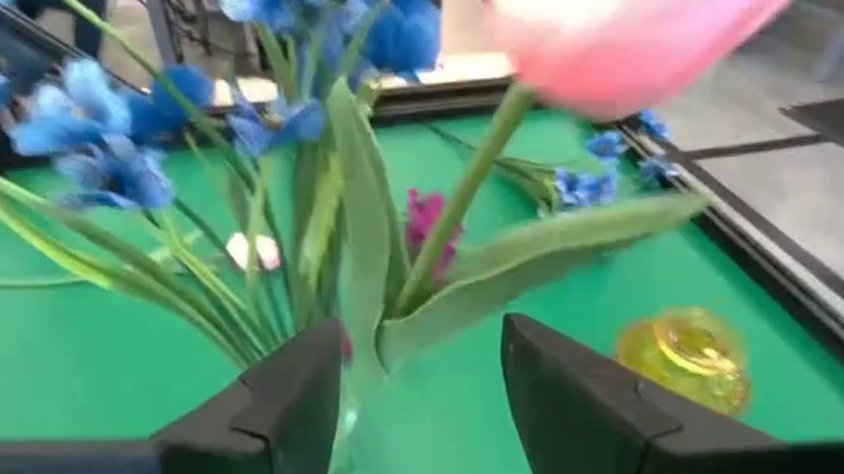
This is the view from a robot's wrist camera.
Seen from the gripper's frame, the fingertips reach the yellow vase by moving sixteen centimetres to the right, nine centimetres down and fourteen centimetres forward.
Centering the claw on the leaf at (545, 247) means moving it three centimetres to the right and one centimetre up.
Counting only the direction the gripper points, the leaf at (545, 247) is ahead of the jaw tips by two centimetres.
